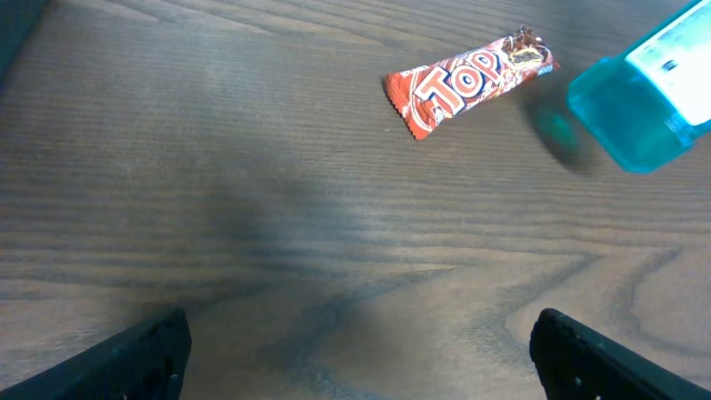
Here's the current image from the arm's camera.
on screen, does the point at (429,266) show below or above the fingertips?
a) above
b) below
a) above
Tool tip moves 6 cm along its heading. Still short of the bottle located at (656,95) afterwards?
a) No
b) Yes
b) Yes
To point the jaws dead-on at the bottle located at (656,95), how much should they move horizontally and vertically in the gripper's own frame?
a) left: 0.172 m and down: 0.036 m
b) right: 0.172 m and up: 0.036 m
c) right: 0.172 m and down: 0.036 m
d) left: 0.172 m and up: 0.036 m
b) right: 0.172 m and up: 0.036 m
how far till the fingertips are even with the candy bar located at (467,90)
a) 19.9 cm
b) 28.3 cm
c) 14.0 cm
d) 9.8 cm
a) 19.9 cm
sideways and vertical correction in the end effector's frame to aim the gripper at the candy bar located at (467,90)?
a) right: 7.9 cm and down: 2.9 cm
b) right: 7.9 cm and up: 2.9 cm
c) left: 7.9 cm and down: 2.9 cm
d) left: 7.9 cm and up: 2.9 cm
b) right: 7.9 cm and up: 2.9 cm
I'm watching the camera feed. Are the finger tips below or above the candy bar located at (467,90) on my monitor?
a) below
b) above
a) below
